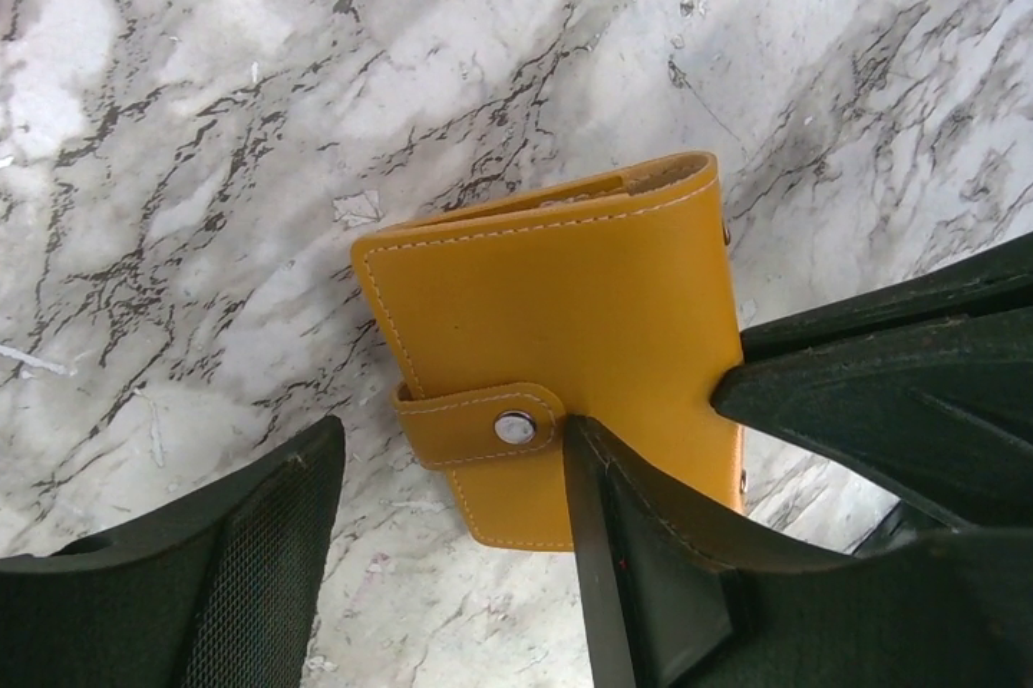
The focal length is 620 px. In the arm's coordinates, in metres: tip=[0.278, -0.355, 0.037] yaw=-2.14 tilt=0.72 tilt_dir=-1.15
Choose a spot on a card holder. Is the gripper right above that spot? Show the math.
Card holder: at (547, 294)
Going straight down, the gripper lands at: (453, 429)
Offset right in the picture ≈ 0.011 m
Offset up in the picture ≈ 0.036 m
Picture right, in the arm's axes = (cos(yaw), sin(yaw)) = (cos(-2.14), sin(-2.14)) = (-0.539, -0.842)
Picture up, in the arm's axes = (-sin(yaw), cos(yaw)) = (0.842, -0.539)
Move = offset right · picture right + offset up · picture up = 0.011 · (-0.539, -0.842) + 0.036 · (0.842, -0.539) = (0.024, -0.029) m
Goal = tip + move = (0.278, -0.355) + (0.024, -0.029) = (0.302, -0.384) m
Length of the move = √(0.024² + (-0.029)²) = 0.038 m
Lined up (within 0.02 m)? 0.038 ≥ 0.02, so no
